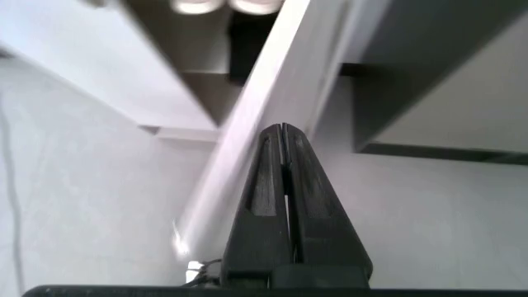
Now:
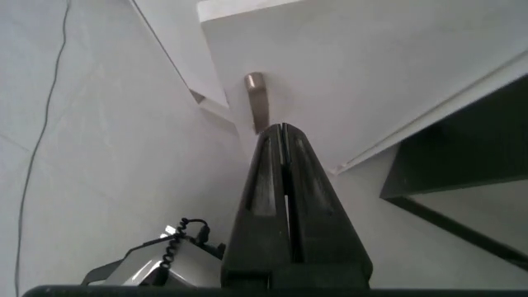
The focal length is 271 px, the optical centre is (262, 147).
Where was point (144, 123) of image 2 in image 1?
[112, 174]
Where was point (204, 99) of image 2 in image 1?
[159, 129]
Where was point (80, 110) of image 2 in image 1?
[46, 187]
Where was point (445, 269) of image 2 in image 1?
[437, 193]
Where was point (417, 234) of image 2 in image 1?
[400, 172]
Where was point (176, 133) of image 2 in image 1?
[145, 171]
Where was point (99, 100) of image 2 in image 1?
[60, 170]
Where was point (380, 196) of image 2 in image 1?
[355, 151]
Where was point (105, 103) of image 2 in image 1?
[67, 171]
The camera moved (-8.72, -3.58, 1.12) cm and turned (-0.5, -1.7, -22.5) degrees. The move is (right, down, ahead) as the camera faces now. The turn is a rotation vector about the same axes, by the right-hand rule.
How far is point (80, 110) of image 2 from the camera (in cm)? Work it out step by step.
Match in image 1: (46, 187)
Lens distortion: small
Corrected for the turn = (46, 187) rotated by (0.5, 1.7, 22.5) degrees = (60, 102)
Parallax in x = 60 - 80 = -20 px
Pixels from centre = 60 - 262 = -202 px
Depth = (focal length * move right - pixels from centre * move ahead) / parallax = (271 * (-8.72) - (-202) * 1.12) / (-20) = (-2363.12 - (-226.24)) / (-20) = -2136.88 / (-20) = 106.8 cm
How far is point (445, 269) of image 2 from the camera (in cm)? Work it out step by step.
Match in image 1: (437, 193)
Lens distortion: small
Corrected for the turn = (437, 193) rotated by (0.5, 1.7, 22.5) degrees = (417, 257)
Parallax in x = 417 - 445 = -28 px
Pixels from centre = 417 - 262 = 155 px
Depth = (focal length * move right - pixels from centre * move ahead) / parallax = (271 * (-8.72) - 155 * 1.12) / (-28) = (-2363.12 - 173.6) / (-28) = -2536.72 / (-28) = 90.6 cm
